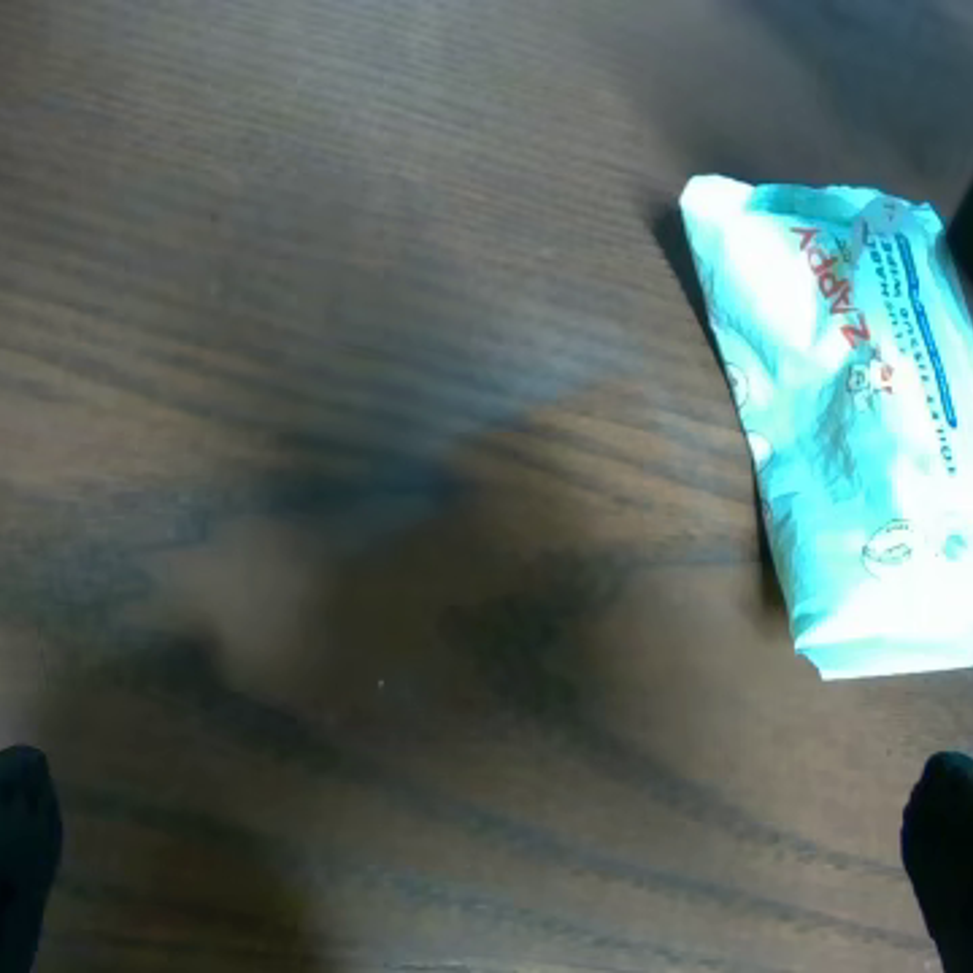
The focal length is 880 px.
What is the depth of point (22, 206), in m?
0.194
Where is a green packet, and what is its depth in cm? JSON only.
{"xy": [917, 566], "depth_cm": 18.1}
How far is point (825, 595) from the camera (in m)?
0.180
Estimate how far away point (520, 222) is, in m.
0.224
